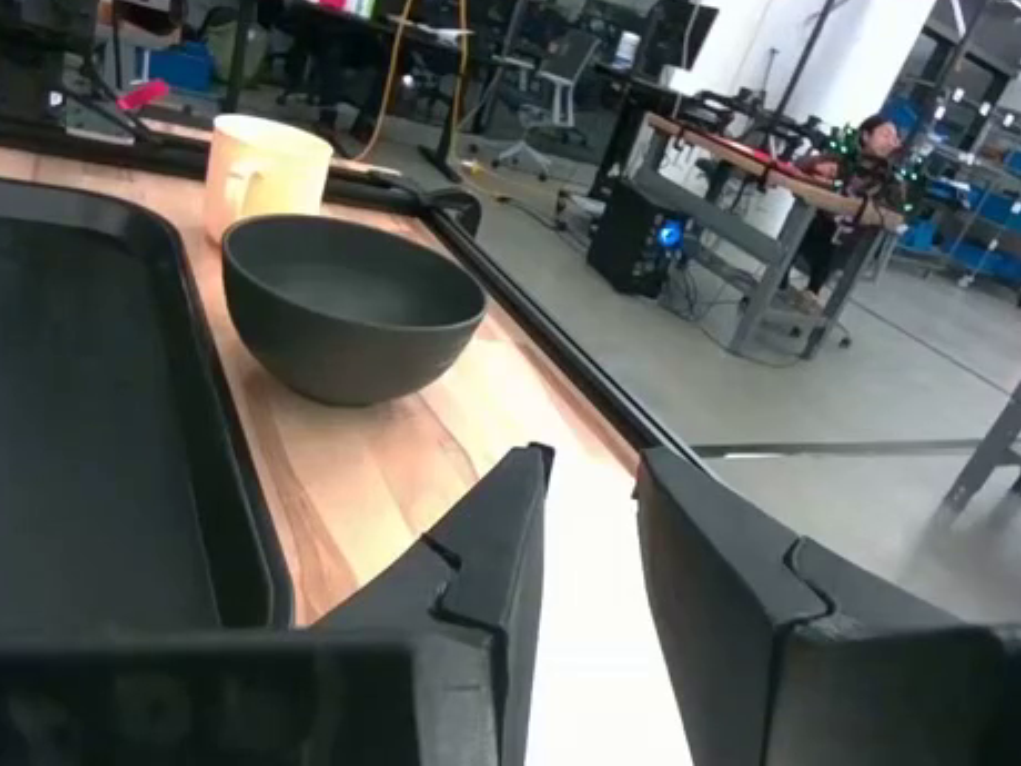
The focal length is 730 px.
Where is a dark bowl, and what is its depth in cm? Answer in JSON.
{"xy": [311, 269], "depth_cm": 45.7}
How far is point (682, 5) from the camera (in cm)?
348.5
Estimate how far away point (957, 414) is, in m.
3.43
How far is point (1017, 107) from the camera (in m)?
4.36
